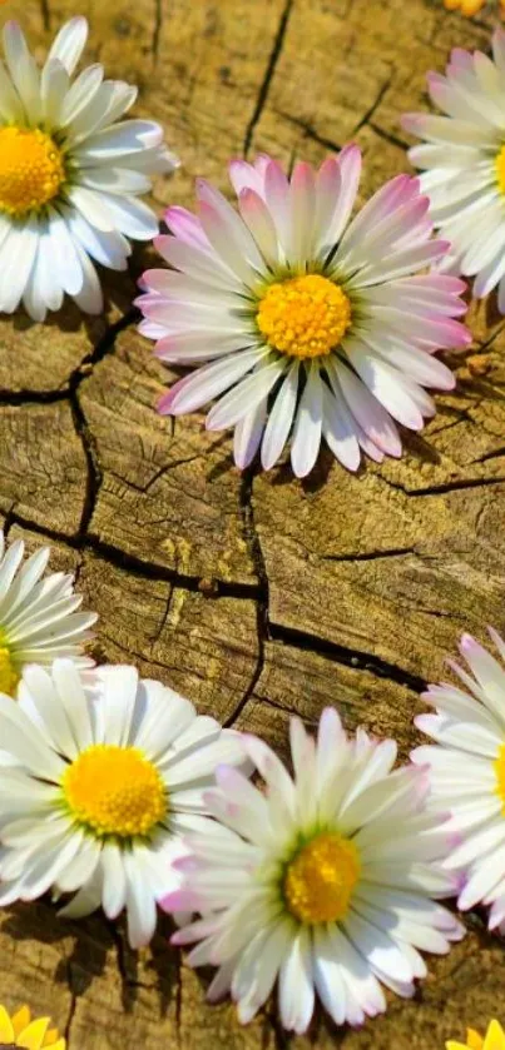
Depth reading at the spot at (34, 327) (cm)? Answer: About 15.6 cm
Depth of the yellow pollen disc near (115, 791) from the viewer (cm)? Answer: About 13.5 cm
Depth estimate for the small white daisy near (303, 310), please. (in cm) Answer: About 14.7 cm
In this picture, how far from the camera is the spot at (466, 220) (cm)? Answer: About 15.5 cm
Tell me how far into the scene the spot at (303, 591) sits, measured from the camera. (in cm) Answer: About 14.7 cm
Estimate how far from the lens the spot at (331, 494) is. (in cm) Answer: About 15.0 cm
